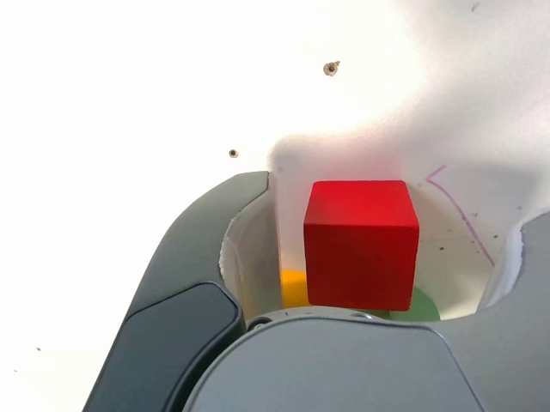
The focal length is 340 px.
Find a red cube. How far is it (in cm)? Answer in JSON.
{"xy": [361, 257], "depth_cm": 12.4}
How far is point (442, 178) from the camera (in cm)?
14.3
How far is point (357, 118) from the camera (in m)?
0.14
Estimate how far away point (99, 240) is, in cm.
20.6
